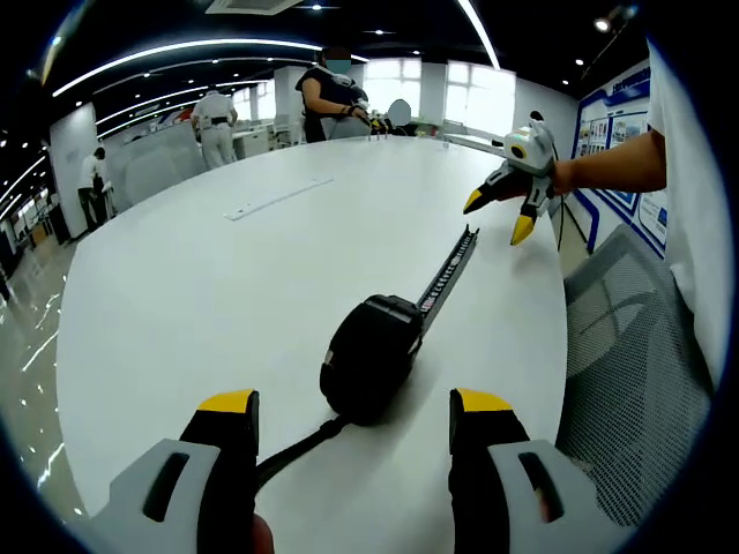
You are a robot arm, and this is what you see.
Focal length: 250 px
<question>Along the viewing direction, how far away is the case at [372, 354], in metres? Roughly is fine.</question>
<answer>0.13</answer>
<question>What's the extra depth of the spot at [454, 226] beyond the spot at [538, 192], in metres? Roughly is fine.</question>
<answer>0.14</answer>
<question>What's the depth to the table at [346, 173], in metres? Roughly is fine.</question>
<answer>0.68</answer>
